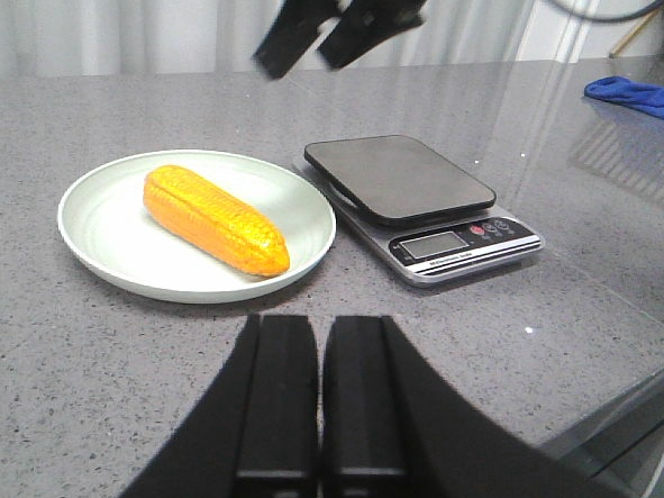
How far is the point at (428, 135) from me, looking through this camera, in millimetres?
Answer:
686 mm
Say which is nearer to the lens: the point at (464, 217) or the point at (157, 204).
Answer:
the point at (157, 204)
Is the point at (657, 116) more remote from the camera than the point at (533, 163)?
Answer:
yes
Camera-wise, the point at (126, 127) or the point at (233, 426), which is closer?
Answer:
the point at (233, 426)
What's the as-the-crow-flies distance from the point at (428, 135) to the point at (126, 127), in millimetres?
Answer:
355 mm
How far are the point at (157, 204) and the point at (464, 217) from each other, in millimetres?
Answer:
248 mm
